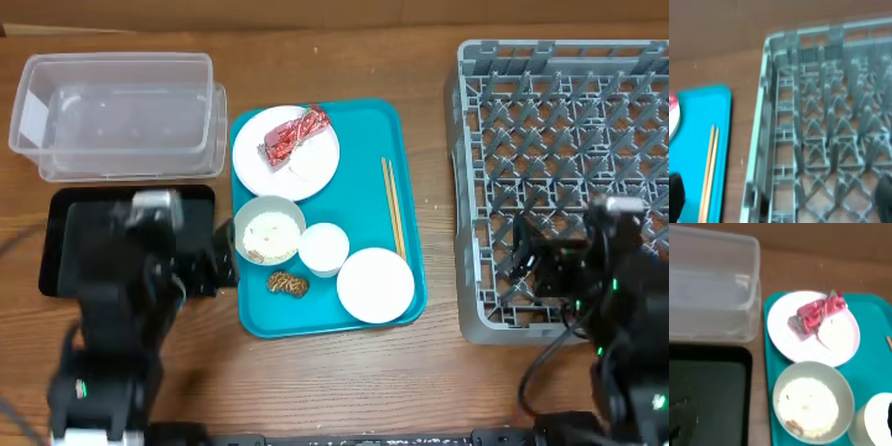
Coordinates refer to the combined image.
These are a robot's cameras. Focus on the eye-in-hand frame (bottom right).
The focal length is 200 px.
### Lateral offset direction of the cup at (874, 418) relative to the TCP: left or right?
The cup at (874, 418)? right.

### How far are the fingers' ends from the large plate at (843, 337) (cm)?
33.0 cm.

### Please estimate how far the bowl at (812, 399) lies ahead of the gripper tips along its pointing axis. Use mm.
172 mm along the approach axis.

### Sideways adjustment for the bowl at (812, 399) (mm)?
31 mm to the right, roughly.

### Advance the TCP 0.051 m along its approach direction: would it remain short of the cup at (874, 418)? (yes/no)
yes

